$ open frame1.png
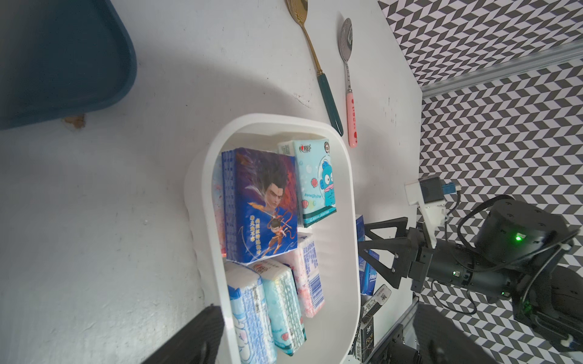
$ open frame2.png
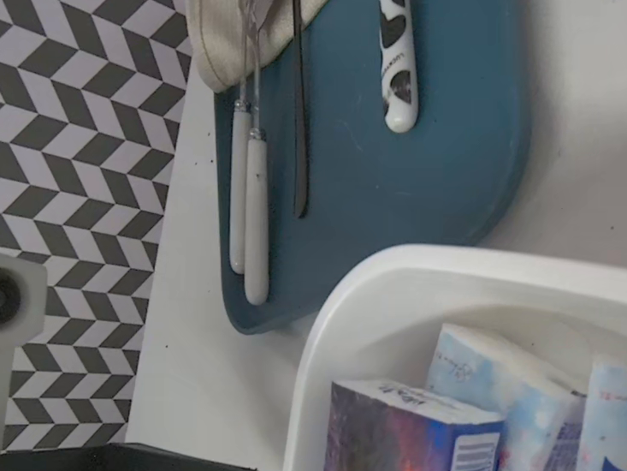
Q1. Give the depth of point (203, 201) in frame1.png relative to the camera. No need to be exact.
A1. It's 12 centimetres away.

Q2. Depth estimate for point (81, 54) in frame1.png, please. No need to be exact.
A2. Maybe 12 centimetres.

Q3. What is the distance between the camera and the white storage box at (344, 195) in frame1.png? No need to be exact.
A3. It's about 24 centimetres away.

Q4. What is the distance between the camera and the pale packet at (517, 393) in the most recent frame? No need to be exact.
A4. Roughly 14 centimetres.

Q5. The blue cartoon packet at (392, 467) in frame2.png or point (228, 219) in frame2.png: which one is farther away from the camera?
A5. Point (228, 219) in frame2.png, by depth.

